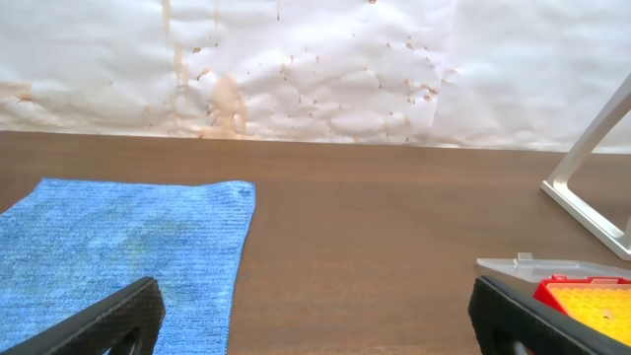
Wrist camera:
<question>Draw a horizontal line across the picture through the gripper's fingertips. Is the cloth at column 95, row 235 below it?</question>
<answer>No.</answer>
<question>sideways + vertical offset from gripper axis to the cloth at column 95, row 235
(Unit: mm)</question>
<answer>Left 252 millimetres and down 141 millimetres.</answer>
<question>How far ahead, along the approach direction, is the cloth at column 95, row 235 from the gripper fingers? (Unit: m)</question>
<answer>0.202 metres.</answer>
